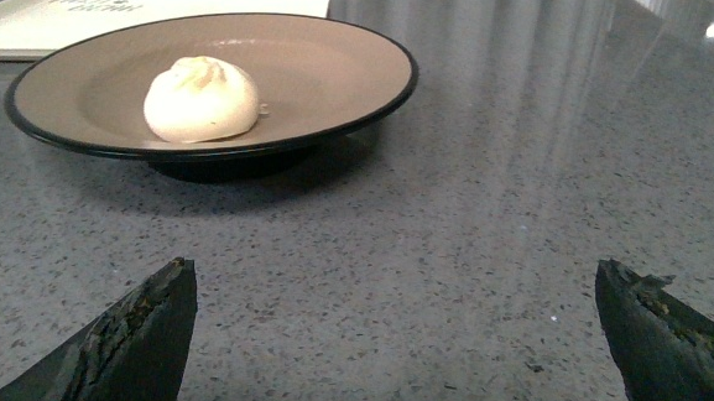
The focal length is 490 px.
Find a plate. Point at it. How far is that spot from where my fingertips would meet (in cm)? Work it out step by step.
Where the fingertips would meet: at (381, 273), depth ≈ 10.0 cm
Plate: at (318, 64), depth ≈ 33.5 cm
Ahead = object depth - fingertip depth = 33.5 - 10.0 = 23.5 cm
Right of the fingertips ≈ -2.5 cm
Down from the fingertips ≈ -8.9 cm
Distance = √(ahead² + right² + down²) = √(23.5² + (-2.5)² + (-8.9)²) = 25.3 cm
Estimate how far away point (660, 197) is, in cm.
25.5
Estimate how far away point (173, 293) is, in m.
0.087
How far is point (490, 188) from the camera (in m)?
0.262
